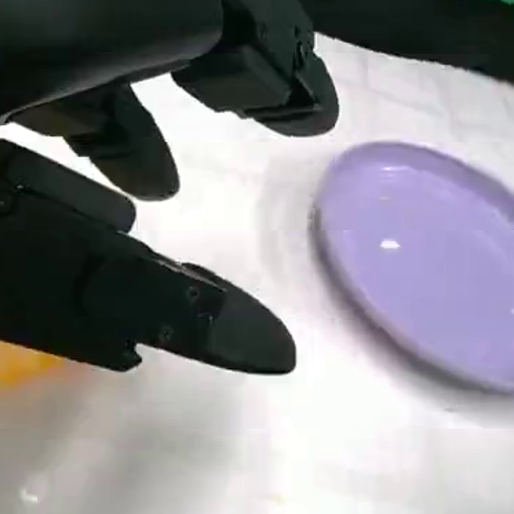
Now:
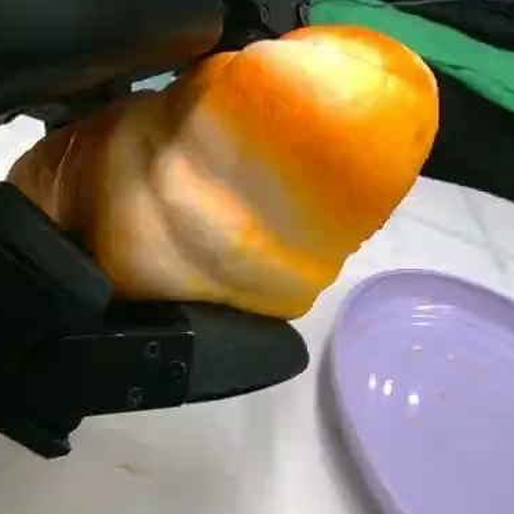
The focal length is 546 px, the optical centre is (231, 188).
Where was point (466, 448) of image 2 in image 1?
[414, 264]
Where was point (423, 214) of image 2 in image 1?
[394, 93]
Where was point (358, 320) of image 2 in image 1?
[340, 182]
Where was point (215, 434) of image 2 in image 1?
[245, 262]
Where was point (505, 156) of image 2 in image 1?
[470, 34]
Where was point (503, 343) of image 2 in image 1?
[450, 193]
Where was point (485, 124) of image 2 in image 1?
[454, 6]
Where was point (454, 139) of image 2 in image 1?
[425, 22]
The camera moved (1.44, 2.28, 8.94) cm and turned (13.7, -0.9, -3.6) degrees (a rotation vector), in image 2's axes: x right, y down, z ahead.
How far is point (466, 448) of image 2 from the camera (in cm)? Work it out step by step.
Match in image 1: (414, 264)
Lens distortion: too large to triangulate
Estimated depth ≈ 24.3 cm
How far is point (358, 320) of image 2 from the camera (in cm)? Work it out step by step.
Match in image 1: (340, 182)
Lens distortion: small
With the camera's turn undone = (340, 182) rotated by (-13.7, 0.9, 3.6) degrees = (348, 322)
Disparity in x = 348 - 358 = -10 px
Pixels from centre = 348 - 231 = 117 px
Depth = (focal length · move right - pixels from centre · move ahead) / disparity = (546 · 1.44 - 117 · 8.94) / (-10) = (786.24 - 1045.98) / (-10) = -259.74 / (-10) = 26.0 cm
